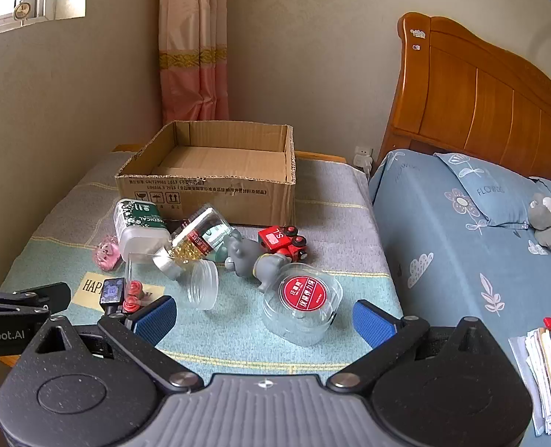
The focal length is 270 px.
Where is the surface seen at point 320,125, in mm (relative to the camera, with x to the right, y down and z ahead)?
(210, -453, 1204)

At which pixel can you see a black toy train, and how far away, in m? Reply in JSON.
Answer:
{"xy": [122, 293], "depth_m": 0.254}

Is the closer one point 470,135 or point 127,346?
point 127,346

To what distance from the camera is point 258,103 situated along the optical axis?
1154 mm

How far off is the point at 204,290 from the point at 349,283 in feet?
0.59

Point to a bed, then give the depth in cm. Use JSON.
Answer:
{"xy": [477, 234], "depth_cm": 63.4}

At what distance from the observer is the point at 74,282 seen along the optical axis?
0.928 feet

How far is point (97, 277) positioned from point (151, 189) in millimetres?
141

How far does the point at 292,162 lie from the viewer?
1.317ft

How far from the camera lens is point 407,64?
850mm

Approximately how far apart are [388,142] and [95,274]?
3.610 feet

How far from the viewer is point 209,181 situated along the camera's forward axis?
0.35 meters

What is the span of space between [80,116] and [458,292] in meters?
0.95

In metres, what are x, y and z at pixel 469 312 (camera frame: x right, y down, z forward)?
(0.406, 0.178, 0.446)

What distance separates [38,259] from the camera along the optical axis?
295mm

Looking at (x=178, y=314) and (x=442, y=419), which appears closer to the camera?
(x=442, y=419)

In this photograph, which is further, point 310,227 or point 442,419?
point 310,227

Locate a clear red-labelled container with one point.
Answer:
(302, 304)

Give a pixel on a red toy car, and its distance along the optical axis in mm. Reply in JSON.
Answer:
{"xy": [284, 240], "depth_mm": 343}

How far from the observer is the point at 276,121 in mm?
1204

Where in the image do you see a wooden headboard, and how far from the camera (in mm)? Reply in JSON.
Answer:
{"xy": [477, 95], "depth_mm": 853}

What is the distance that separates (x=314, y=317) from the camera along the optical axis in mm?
250

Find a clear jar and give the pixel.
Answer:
[201,284]
